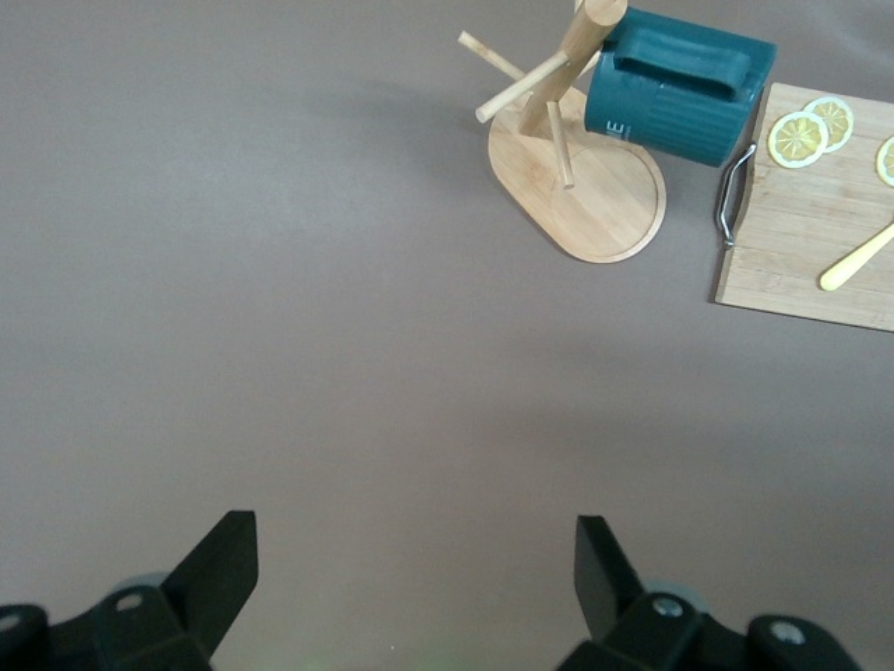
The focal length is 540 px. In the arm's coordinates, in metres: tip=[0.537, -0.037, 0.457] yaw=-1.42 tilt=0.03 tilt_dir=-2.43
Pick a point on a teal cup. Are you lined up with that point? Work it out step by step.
Teal cup: at (675, 87)
Spot straight below the gripper: (436, 350)
Error right in the picture ≈ 0.153 m
Error up in the picture ≈ 0.194 m
Picture right, in the arm's axes = (cos(yaw), sin(yaw)) = (cos(-1.42), sin(-1.42)) = (0.150, -0.989)
Picture up, in the arm's axes = (-sin(yaw), cos(yaw)) = (0.989, 0.150)
Move = error right × picture right + error up × picture up = 0.153 × (0.150, -0.989) + 0.194 × (0.989, 0.150) = (0.215, -0.122) m
New position = tip + move = (0.537, -0.037) + (0.215, -0.122) = (0.752, -0.159) m
Distance to move = √(0.215² + (-0.122)²) = 0.247 m
Lined up (within 0.02 m)? 0.247 ≥ 0.02, so no
